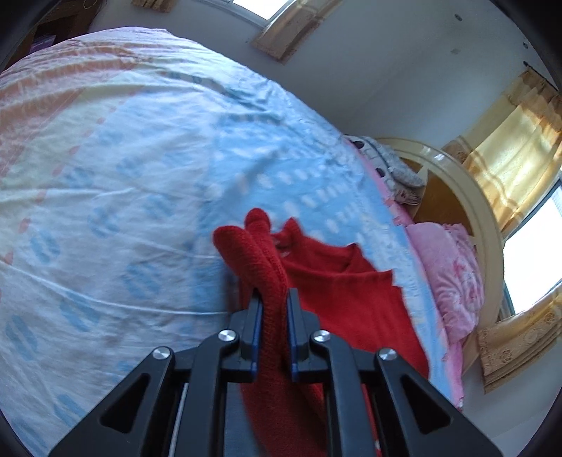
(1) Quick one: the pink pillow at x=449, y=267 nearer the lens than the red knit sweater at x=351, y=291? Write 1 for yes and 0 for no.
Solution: 0
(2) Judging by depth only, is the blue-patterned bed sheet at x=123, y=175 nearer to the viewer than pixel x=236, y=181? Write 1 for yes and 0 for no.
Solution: 1
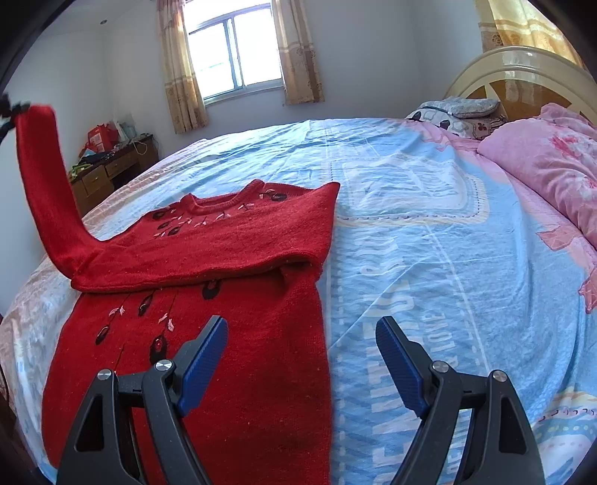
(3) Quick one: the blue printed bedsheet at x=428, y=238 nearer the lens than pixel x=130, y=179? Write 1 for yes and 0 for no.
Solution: 1
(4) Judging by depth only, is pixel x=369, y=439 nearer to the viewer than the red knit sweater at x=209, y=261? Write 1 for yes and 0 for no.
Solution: 1
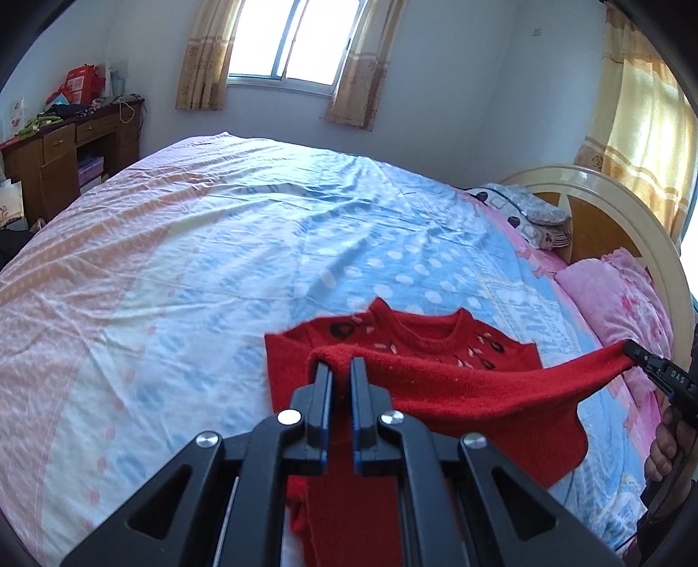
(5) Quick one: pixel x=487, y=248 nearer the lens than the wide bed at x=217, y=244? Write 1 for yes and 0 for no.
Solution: 0
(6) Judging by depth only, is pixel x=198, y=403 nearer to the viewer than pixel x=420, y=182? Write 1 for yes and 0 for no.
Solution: 1
